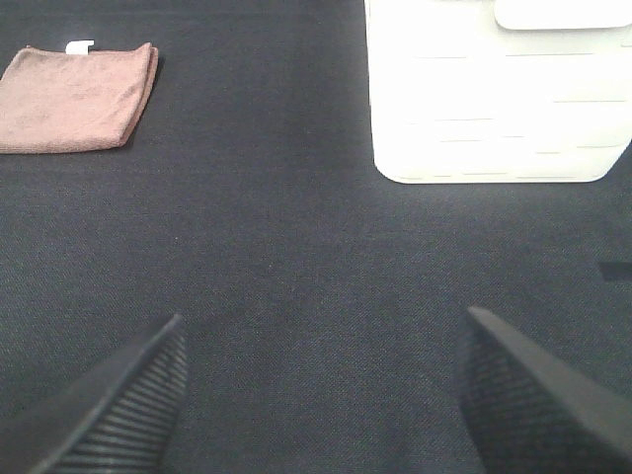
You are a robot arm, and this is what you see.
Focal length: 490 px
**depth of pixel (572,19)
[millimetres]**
I'd estimate 312 mm.

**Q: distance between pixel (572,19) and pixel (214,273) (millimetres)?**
roughly 317 mm

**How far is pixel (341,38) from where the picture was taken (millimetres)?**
Its depth is about 628 mm.

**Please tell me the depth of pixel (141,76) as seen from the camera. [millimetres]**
Approximately 567 mm.

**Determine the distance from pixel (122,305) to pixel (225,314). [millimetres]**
I get 84 mm.

